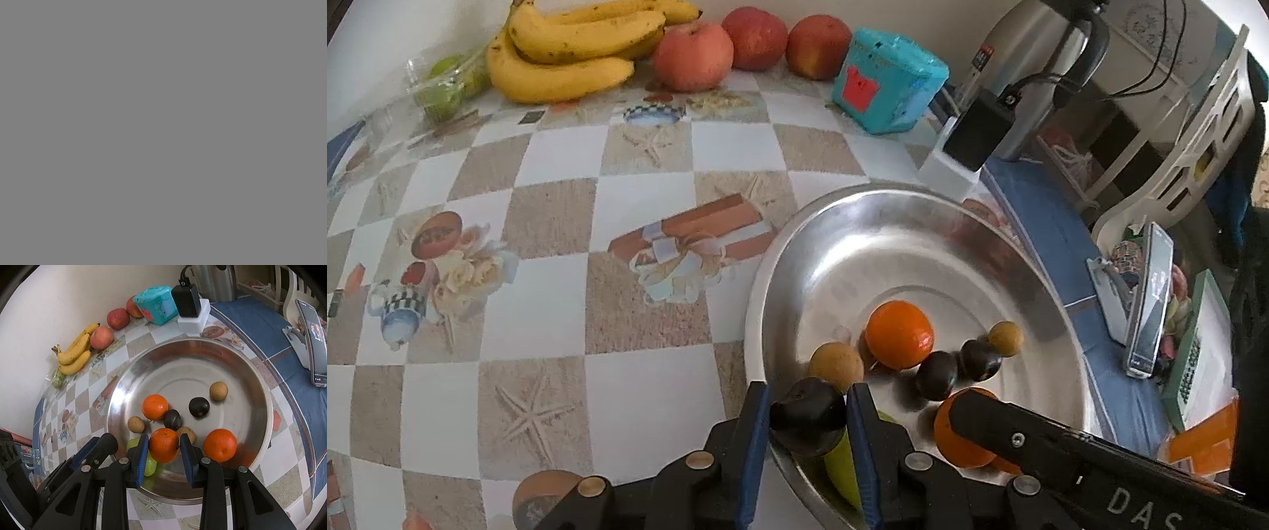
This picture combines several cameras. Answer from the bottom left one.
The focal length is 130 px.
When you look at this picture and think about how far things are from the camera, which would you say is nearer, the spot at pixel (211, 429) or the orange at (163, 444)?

the orange at (163, 444)

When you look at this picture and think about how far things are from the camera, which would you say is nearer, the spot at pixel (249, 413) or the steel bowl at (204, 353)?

the spot at pixel (249, 413)

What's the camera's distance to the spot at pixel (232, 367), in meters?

It's about 0.152 m away.

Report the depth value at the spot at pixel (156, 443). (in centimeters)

11.7 cm or so.

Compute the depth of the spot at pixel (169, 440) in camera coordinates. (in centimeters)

About 11.8 cm.

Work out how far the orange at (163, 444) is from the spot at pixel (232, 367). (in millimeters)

That's roughly 139 mm.

